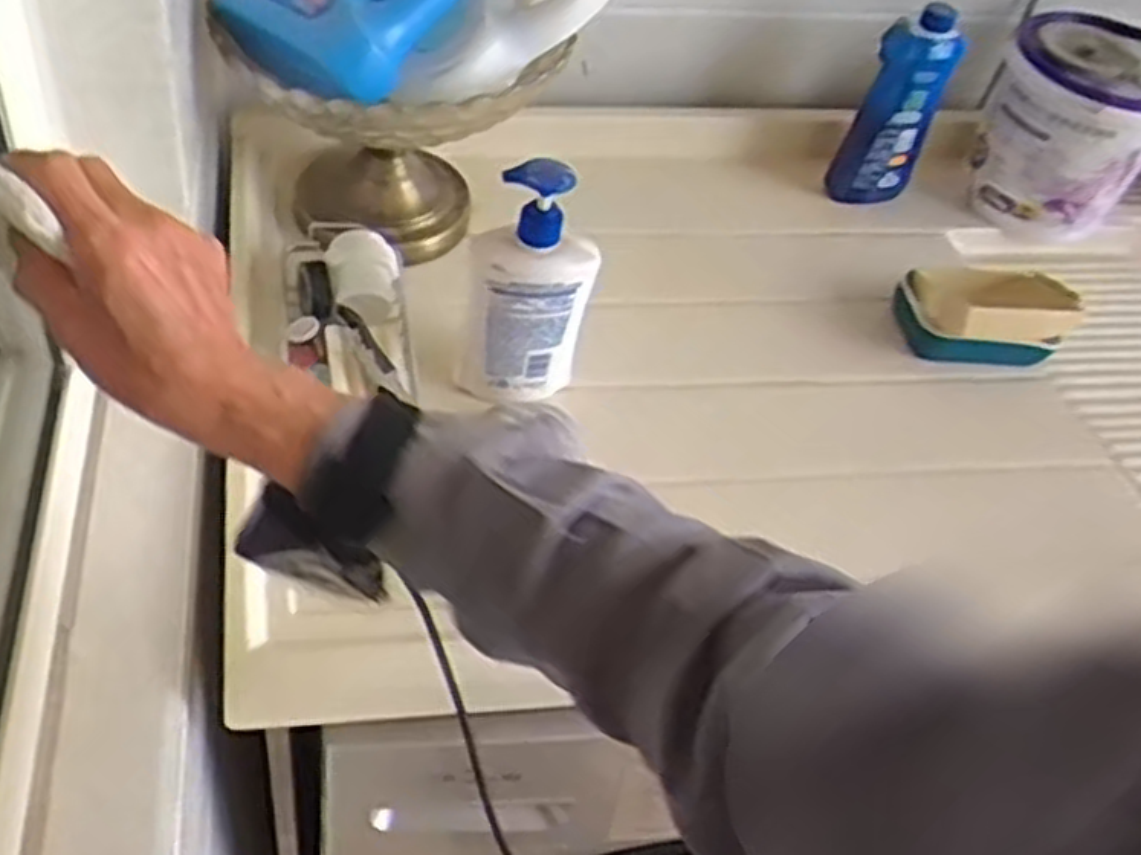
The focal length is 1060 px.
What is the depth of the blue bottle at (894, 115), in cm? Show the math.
Endpoints: (943, 1), (853, 203)
Actual size ≈ 21.9 cm
Size in pixels = √((943 − 853)² + (203 − 1)²) = 221 px
Depth = focal length × actual size ÷ size in pixels = 1060 × 21.9 ÷ 221 = 105.0 cm
